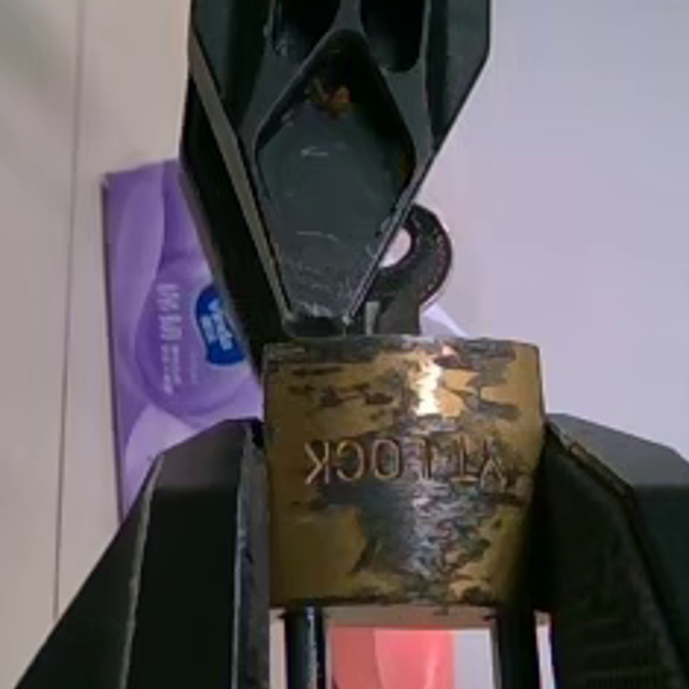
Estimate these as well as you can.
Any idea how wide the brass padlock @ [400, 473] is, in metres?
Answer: I'd say 0.021 metres.
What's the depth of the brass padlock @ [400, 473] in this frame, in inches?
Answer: I'd estimate 3.6 inches.
